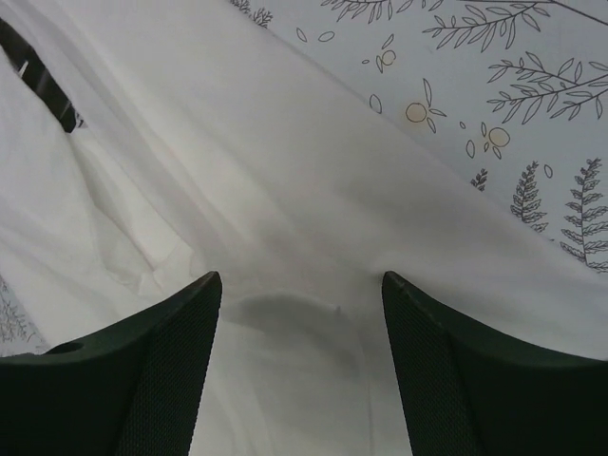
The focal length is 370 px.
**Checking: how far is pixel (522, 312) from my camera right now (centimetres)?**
14.8 centimetres.

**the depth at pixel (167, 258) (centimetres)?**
It's about 20.8 centimetres away.

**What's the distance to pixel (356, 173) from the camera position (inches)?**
Pixel (356, 173) sits about 6.5 inches away.

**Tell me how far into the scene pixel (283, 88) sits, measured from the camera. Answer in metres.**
It's about 0.174 metres away.

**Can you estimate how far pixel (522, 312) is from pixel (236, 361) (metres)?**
Straight line: 0.138 metres.

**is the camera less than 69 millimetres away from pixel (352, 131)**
nope

